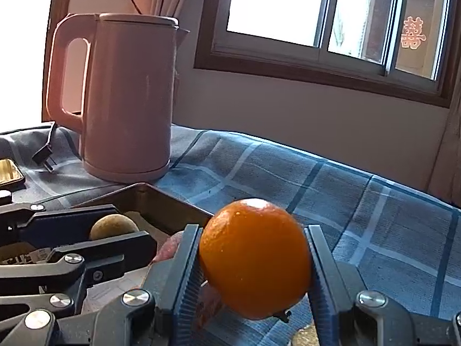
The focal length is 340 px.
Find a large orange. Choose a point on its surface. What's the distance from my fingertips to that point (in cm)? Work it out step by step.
Where the fingertips would meet: pixel (253, 239), depth ≈ 12.9 cm
Large orange: pixel (254, 256), depth ≈ 9.2 cm
Forward = object depth − fingertip depth = 9.2 − 12.9 = -3.7 cm
Right of the fingertips ≈ 0.0 cm
Down from the fingertips ≈ -0.5 cm
Straight-line distance = √(forward² + right² + down²) = √((-3.7)² + 0.0² + (-0.5)²) = 3.7 cm
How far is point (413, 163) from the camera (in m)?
2.089
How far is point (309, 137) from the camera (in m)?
1.578
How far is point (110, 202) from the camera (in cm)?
31.4
